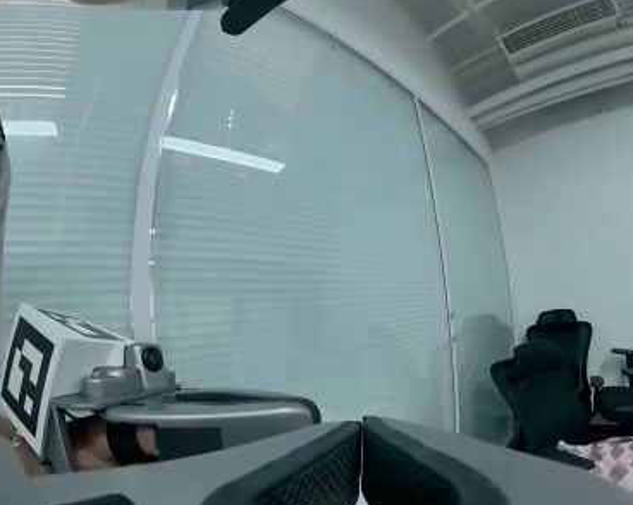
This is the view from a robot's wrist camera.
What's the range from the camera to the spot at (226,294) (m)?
0.555 m

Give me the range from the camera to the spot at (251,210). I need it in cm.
63.7 cm

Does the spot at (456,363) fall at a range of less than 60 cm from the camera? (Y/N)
N

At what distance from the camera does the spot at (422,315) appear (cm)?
93.2 cm

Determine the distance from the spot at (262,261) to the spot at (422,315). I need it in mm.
659 mm

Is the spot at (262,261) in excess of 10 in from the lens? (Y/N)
Y

